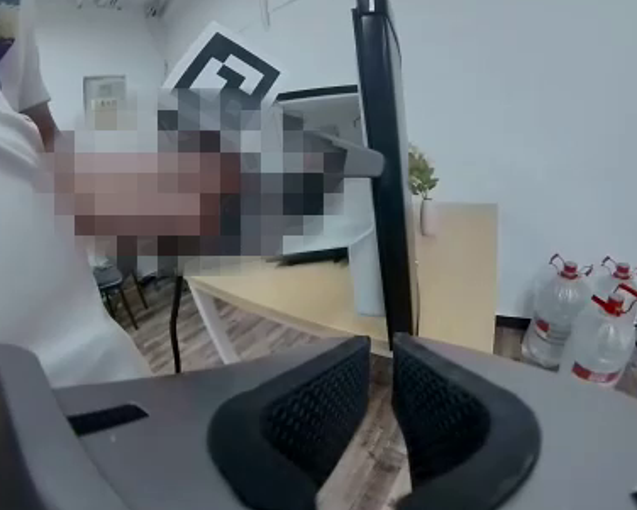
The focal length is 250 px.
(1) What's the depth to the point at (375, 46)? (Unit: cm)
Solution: 19.7 cm.
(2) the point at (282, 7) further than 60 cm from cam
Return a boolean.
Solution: True
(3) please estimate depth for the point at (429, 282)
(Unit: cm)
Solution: 56.8 cm.
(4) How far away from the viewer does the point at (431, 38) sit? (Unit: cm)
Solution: 86.7 cm.
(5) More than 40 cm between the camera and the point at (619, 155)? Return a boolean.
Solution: True
